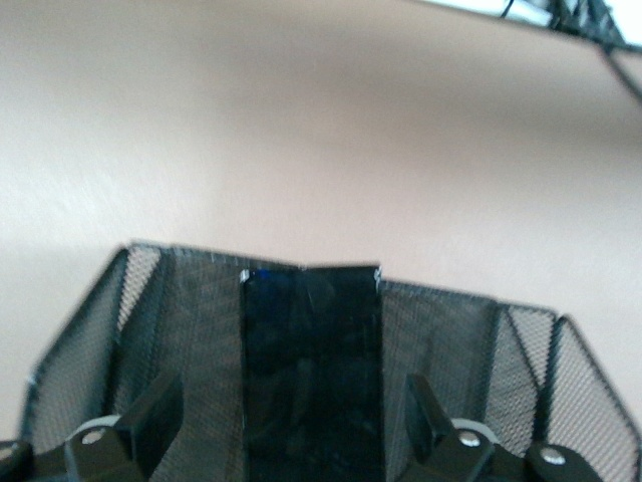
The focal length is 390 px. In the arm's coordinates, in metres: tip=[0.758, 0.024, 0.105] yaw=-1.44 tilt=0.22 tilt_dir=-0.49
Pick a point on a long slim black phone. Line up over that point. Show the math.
Long slim black phone: at (311, 350)
Spot straight below the gripper: (294, 369)
Gap right in the picture ≈ 0.008 m
Gap up in the picture ≈ 0.009 m
Picture right, in the arm's axes = (cos(yaw), sin(yaw)) = (cos(-1.44), sin(-1.44)) = (0.130, -0.991)
Picture up, in the arm's axes = (-sin(yaw), cos(yaw)) = (0.991, 0.130)
Move = gap right · picture right + gap up · picture up = 0.008 · (0.130, -0.991) + 0.009 · (0.991, 0.130) = (0.010, -0.007) m
Target = tip + move = (0.758, 0.024) + (0.010, -0.007) = (0.768, 0.017) m
Distance to move = √(0.010² + (-0.007)²) = 0.012 m
Lined up before the move (within 0.02 m)? 0.012 < 0.02, so yes
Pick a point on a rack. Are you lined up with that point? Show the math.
Rack: at (451, 322)
Spot straight below the gripper: (294, 369)
Gap right in the picture ≈ 0.120 m
Gap up in the picture ≈ 0.007 m
Picture right, in the arm's axes = (cos(yaw), sin(yaw)) = (cos(-1.44), sin(-1.44)) = (0.130, -0.991)
Picture up, in the arm's axes = (-sin(yaw), cos(yaw)) = (0.991, 0.130)
Move = gap right · picture right + gap up · picture up = 0.120 · (0.130, -0.991) + 0.007 · (0.991, 0.130) = (0.023, -0.118) m
Target = tip + move = (0.758, 0.024) + (0.023, -0.118) = (0.781, -0.094) m
Distance to move = √(0.023² + (-0.118)²) = 0.120 m
Lined up (within 0.02 m)? 0.120 ≥ 0.02, so no
